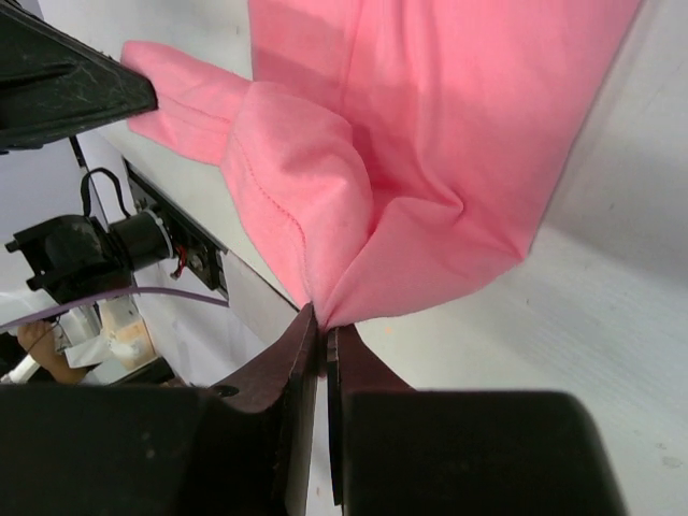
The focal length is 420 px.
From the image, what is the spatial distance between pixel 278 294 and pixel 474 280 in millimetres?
234

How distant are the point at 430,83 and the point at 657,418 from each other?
166 millimetres

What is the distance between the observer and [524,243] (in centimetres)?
17.6

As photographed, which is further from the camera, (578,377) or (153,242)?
(153,242)

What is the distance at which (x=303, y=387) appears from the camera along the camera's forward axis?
0.077 metres

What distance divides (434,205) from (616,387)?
110 mm

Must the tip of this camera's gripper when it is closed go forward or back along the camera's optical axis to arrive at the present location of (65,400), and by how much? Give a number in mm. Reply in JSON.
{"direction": "back", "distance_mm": 116}

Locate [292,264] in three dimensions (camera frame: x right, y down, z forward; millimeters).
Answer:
(-18, 0, 148)

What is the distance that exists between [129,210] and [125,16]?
31.4 cm

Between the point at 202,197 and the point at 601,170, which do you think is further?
the point at 202,197

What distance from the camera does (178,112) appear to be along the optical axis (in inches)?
7.71

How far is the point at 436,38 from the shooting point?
165mm

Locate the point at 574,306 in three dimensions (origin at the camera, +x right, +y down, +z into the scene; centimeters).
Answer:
(9.7, 1.8, 17.6)

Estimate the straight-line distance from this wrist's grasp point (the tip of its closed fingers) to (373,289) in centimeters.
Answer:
2.3

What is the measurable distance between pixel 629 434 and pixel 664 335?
0.183 feet

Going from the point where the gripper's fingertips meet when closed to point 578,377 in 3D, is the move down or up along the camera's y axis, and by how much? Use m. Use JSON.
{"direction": "down", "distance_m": 0.035}

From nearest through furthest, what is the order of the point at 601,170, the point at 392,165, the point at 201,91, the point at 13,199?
the point at 601,170
the point at 201,91
the point at 392,165
the point at 13,199

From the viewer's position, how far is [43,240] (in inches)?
16.25

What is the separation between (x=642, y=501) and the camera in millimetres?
192

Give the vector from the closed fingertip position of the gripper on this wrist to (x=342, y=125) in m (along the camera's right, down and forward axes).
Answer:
(0.005, -0.075, 0.028)

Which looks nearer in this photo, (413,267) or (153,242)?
(413,267)

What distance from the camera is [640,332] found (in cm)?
16.1

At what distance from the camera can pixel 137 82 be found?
195mm

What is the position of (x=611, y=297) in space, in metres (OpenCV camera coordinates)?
(0.105, 0.013, 0.163)

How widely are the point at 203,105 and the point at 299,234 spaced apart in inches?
3.44

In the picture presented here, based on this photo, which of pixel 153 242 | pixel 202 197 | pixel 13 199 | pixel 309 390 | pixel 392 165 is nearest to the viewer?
pixel 309 390

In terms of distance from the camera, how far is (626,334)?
16.5 cm
